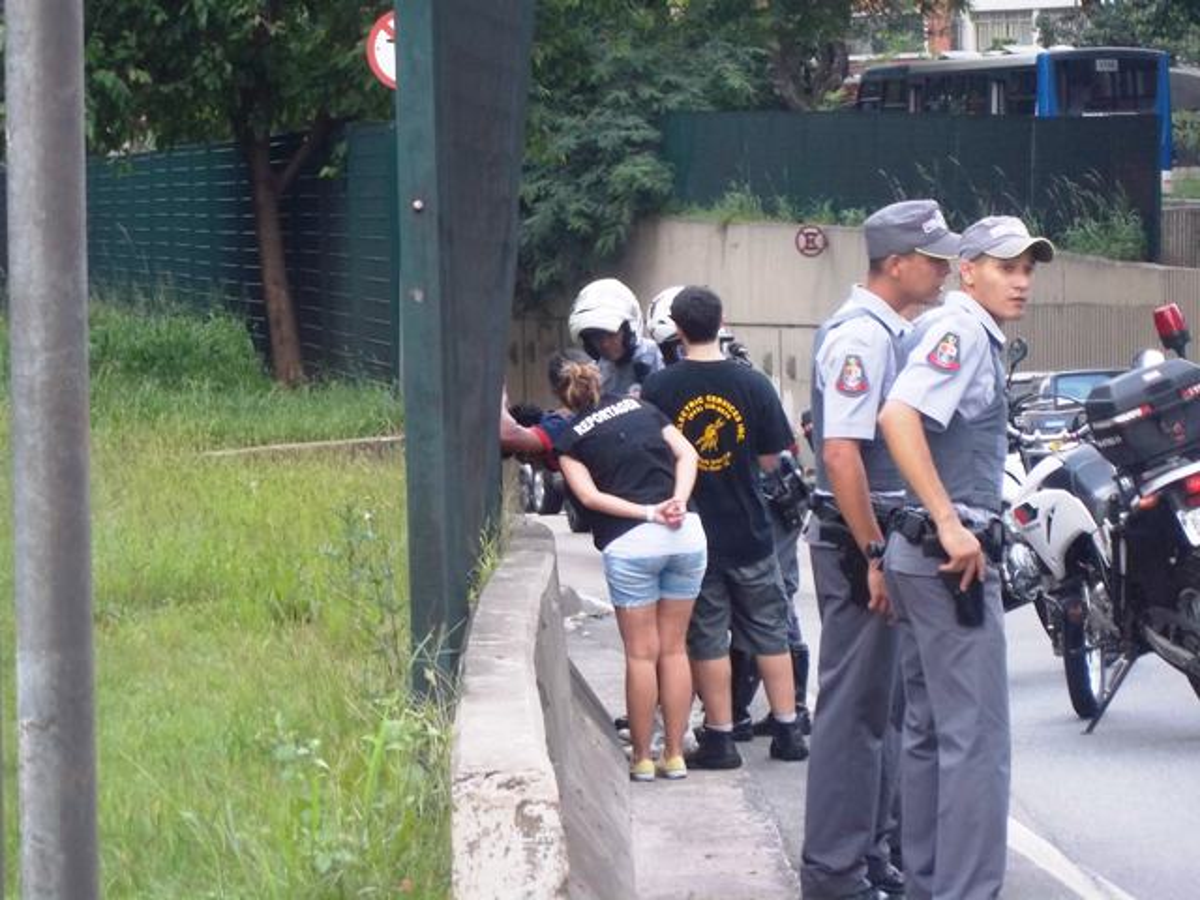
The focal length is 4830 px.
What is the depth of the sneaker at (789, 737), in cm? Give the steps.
Edges: (794, 717), (794, 761)
Actual size across the line of sight ≈ 16.3 cm
Size in pixels = 761 − 717 = 44 px
Depth = focal length × actual size / size in pixels = 4830 × 16.3 / 44 = 1789.3 cm
